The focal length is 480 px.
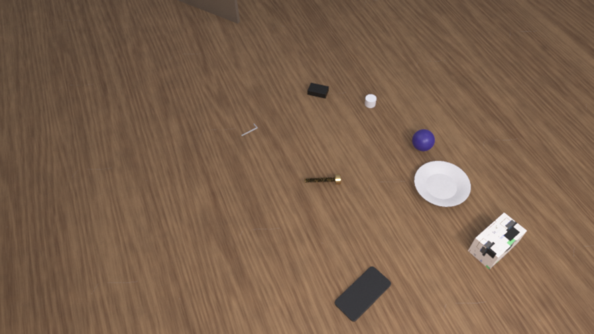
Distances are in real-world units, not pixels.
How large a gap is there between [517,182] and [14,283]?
1396 mm

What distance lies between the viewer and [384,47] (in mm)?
1747

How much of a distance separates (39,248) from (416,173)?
1.066 metres

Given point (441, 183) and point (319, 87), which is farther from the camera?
point (319, 87)

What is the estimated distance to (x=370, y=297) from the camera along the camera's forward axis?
3.896ft

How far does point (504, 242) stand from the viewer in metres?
1.194

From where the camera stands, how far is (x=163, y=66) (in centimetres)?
171.5

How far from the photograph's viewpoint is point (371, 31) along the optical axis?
1.802m

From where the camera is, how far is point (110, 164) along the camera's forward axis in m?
1.462

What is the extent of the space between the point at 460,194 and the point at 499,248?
0.697 ft

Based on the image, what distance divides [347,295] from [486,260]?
0.368m

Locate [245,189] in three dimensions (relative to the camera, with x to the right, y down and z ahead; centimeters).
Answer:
(-14.9, 6.6, 139.5)

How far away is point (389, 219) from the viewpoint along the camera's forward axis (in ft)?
4.350

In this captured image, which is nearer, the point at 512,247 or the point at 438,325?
the point at 438,325

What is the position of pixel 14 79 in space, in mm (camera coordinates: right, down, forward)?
(-994, -307, 1693)

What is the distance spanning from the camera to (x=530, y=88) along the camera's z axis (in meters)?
1.607

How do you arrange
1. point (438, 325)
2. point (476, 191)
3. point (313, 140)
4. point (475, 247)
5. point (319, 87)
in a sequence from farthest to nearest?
point (319, 87)
point (313, 140)
point (476, 191)
point (475, 247)
point (438, 325)
